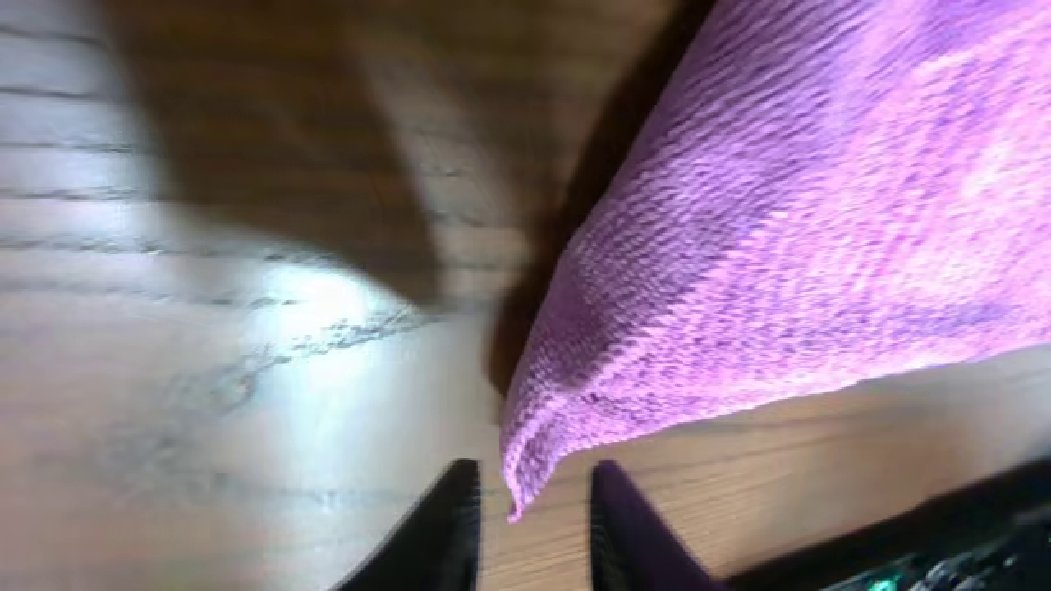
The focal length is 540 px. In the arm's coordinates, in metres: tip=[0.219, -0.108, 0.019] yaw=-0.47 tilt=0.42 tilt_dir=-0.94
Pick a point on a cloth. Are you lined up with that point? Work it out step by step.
Cloth: pixel (808, 253)
Where the gripper would land: (471, 363)
Gap right in the picture ≈ 0.089 m
Gap up in the picture ≈ 0.013 m
Picture right, in the arm's axes = (cos(yaw), sin(yaw)) = (cos(-0.47), sin(-0.47)) = (0.892, -0.453)
Picture up, in the arm's axes = (-sin(yaw), cos(yaw)) = (0.453, 0.892)
Move = gap right × picture right + gap up × picture up = 0.089 × (0.892, -0.453) + 0.013 × (0.453, 0.892) = (0.085, -0.029) m
Goal = tip + move = (0.219, -0.108) + (0.085, -0.029) = (0.304, -0.137) m
Length of the move = √(0.085² + (-0.029)²) = 0.090 m
Lined up (within 0.02 m)? 0.090 ≥ 0.02, so no
